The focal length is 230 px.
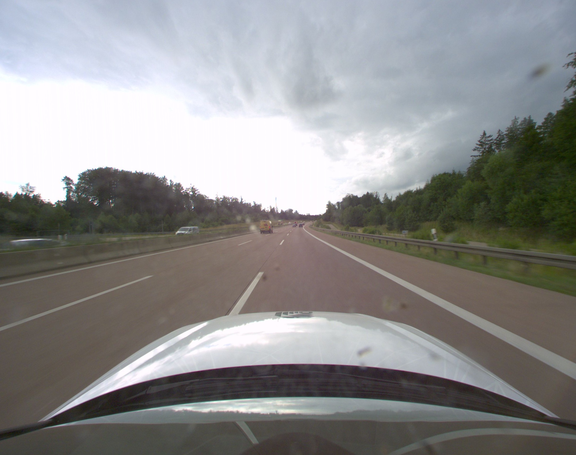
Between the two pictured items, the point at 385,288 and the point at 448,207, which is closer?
the point at 385,288

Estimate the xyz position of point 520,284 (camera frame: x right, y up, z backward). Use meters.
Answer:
(5.57, -1.36, -5.50)

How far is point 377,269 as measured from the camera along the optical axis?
778 cm

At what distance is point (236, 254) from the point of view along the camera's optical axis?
1275 centimetres

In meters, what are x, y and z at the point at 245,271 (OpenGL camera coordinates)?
(-1.43, -1.47, -7.82)

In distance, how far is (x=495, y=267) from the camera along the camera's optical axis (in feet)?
23.7

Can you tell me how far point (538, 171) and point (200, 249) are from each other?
46540 mm

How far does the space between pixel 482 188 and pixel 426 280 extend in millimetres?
45641

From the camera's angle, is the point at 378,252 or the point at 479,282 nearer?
the point at 479,282

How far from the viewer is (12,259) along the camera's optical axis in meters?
7.81

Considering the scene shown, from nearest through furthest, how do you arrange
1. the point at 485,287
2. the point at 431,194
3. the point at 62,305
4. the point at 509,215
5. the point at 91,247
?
the point at 62,305 → the point at 485,287 → the point at 91,247 → the point at 509,215 → the point at 431,194

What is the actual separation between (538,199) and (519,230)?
5461 mm

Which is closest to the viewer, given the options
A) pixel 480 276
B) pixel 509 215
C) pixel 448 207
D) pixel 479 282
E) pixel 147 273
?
pixel 479 282

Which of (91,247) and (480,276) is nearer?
(480,276)

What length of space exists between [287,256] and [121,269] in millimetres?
6894

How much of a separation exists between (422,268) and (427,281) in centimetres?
203

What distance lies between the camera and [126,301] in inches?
190

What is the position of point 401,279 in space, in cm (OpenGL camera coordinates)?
(311, -140, -633)

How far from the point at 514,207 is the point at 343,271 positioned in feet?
121

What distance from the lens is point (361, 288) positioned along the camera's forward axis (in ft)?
17.9

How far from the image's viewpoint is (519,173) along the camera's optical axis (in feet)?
118

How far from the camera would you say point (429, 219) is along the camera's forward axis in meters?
61.7

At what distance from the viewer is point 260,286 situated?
5.83m
